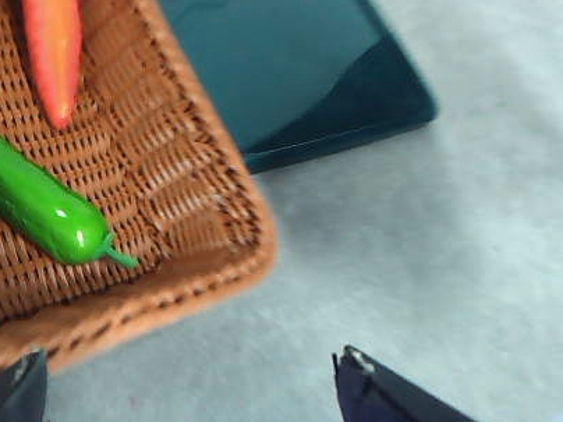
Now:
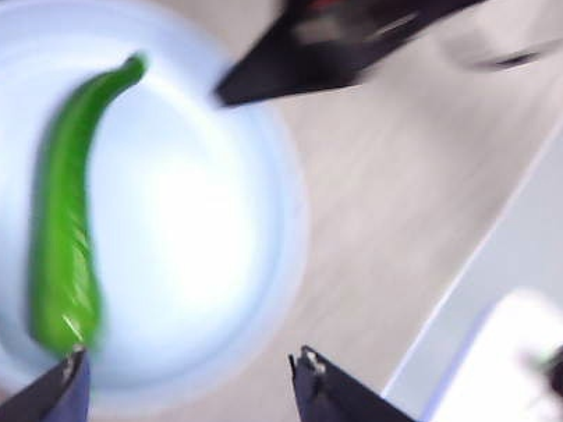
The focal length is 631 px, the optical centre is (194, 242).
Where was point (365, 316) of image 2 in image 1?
[539, 365]
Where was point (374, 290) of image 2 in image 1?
[549, 347]
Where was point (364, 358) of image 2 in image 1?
[533, 399]
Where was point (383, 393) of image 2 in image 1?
out of view
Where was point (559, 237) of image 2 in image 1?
out of view
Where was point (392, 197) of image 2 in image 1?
out of view
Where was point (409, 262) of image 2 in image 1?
out of view
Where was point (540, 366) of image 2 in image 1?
out of view
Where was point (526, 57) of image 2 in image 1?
out of view
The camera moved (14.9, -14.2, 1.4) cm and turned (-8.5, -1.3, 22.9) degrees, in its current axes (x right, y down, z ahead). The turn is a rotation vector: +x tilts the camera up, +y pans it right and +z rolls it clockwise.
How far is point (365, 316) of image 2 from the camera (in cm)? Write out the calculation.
Match in image 1: (539, 365)
Lens distortion: small
With the camera's turn undone = (539, 365) rotated by (8.5, 1.3, -22.9) degrees = (559, 126)
Parallax in x = 559 - 365 = 194 px
Pixels from centre = 559 - 194 = 365 px
Depth = (focal length * move right - pixels from centre * move ahead) / parallax = (631 * 14.9 - 365 * 1.4) / 194 = (9401.9 - 511) / 194 = 8890.9 / 194 = 45.8 cm
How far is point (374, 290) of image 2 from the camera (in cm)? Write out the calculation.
Match in image 1: (549, 347)
Lens distortion: small
With the camera's turn undone = (549, 347) rotated by (8.5, 1.3, -22.9) degrees = (563, 105)
Parallax in x = 563 - 374 = 189 px
Pixels from centre = 563 - 194 = 369 px
Depth = (focal length * move right - pixels from centre * move ahead) / parallax = (631 * 14.9 - 369 * 1.4) / 189 = (9401.9 - 516.6) / 189 = 8885.3 / 189 = 47.0 cm
